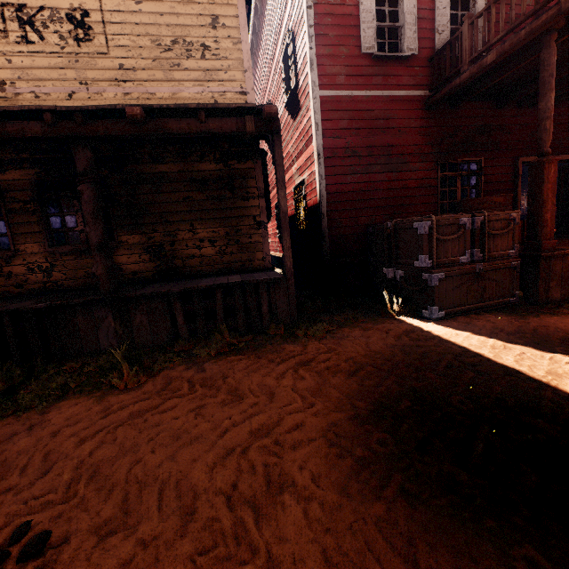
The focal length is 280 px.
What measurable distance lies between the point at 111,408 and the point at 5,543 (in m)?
1.43

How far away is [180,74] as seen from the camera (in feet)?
20.1

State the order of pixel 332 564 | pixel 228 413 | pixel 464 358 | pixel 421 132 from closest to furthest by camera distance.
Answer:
pixel 332 564, pixel 228 413, pixel 464 358, pixel 421 132

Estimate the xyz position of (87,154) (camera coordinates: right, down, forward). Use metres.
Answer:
(-3.06, -2.02, 4.42)

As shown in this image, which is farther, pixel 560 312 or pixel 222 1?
pixel 222 1

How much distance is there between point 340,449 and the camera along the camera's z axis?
222 cm

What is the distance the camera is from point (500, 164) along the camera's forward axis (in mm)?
7977

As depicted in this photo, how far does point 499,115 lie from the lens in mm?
7766

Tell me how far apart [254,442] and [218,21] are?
798 centimetres

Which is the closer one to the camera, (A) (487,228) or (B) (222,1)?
(A) (487,228)

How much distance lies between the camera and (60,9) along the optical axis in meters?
5.58

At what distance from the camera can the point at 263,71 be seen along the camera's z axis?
40.9ft

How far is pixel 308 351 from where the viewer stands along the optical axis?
13.7 feet

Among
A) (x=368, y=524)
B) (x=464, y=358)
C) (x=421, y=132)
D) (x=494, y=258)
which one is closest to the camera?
(x=368, y=524)

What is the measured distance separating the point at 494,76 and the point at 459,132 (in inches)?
59.6

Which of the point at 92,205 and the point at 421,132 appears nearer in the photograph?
the point at 92,205

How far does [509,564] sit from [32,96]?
29.7 ft

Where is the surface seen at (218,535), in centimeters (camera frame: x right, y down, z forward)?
(-38, 145, 165)

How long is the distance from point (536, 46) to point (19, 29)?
32.4ft

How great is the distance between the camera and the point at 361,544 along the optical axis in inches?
59.9

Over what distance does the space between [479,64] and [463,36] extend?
97cm

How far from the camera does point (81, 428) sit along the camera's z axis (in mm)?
2828

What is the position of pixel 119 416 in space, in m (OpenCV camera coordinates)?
(-1.72, 1.37, 2.96)
